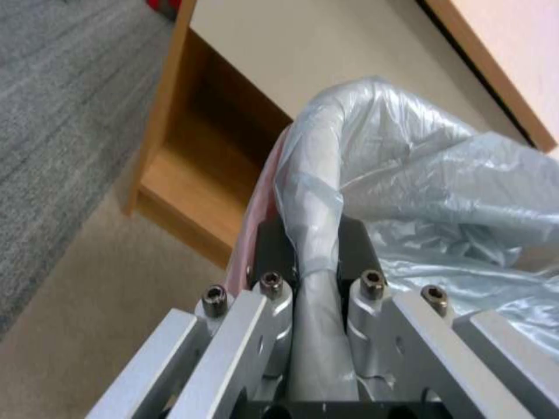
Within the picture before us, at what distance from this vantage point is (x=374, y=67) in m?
0.287

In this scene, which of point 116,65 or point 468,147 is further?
point 116,65

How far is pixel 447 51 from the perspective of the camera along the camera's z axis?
0.268 meters

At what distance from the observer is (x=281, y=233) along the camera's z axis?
109mm

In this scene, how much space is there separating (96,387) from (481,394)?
1.350 ft

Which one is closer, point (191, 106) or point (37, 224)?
point (37, 224)

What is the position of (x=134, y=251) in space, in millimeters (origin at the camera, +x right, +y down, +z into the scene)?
(-226, 50, 441)

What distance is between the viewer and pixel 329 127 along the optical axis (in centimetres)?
11.3

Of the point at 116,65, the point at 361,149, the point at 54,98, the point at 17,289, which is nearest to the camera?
the point at 361,149

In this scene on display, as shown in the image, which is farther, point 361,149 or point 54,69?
point 54,69

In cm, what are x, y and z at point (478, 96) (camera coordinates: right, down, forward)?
(20.0, -8.5, 28.4)

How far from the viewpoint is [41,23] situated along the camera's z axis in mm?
534

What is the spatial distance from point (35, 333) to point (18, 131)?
240 mm

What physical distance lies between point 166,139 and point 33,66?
9.84 inches

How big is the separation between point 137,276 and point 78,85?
30.7 cm

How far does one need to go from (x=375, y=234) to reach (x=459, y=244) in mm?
51

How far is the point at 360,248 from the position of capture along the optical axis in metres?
0.102

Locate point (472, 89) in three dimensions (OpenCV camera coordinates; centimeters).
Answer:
(19.2, -9.0, 28.2)

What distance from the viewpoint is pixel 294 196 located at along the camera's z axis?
100 millimetres

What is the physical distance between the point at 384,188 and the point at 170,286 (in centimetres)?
38.7

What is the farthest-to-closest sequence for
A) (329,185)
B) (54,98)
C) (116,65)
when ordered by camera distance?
(116,65)
(54,98)
(329,185)

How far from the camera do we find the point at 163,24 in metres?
0.757

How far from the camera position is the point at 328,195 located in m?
0.096
